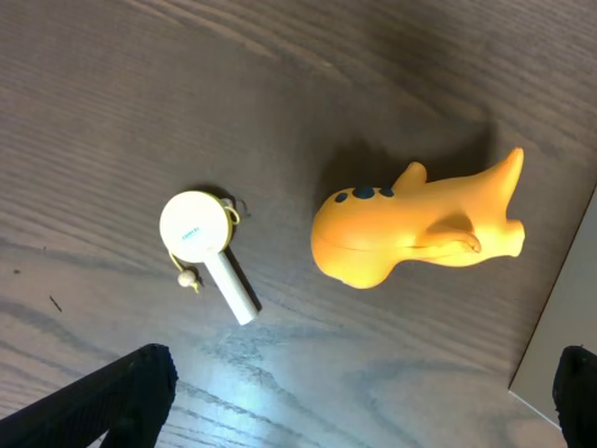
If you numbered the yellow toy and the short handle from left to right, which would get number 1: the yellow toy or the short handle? the short handle
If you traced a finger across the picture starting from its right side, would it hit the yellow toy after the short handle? no
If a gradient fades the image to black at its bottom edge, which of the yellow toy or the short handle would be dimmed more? the short handle
